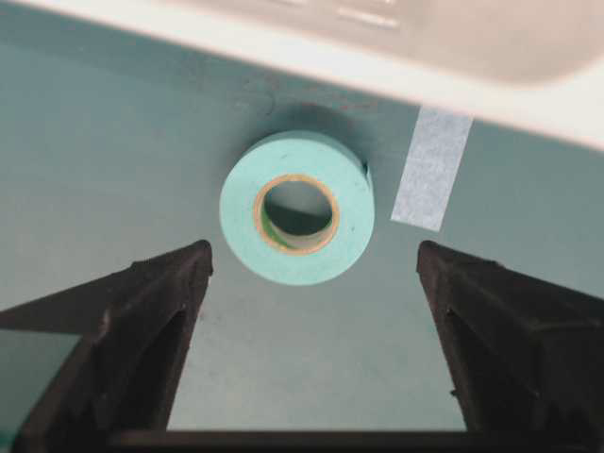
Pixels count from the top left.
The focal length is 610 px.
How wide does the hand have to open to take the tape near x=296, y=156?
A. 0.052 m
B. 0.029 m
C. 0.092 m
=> A
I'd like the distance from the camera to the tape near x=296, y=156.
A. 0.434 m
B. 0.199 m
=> B
